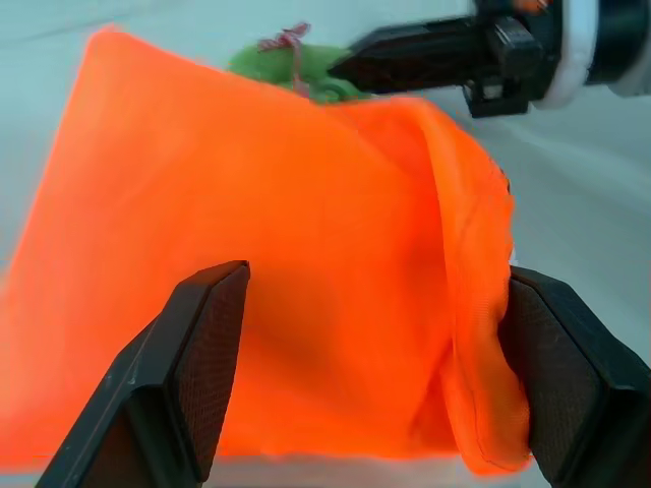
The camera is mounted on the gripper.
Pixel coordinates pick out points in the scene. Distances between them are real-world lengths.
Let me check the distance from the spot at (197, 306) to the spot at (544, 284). 6.7 centimeters.
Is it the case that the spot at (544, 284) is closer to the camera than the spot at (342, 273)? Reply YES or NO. YES.
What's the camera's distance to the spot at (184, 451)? 6.5 centimeters.
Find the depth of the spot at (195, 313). 7.1 centimeters.
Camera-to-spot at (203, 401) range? 7.1 centimeters.
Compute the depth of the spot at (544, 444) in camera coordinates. 7.2 centimeters.
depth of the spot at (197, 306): 7.3 centimeters.
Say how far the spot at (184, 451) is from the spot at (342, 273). 5.5 centimeters.
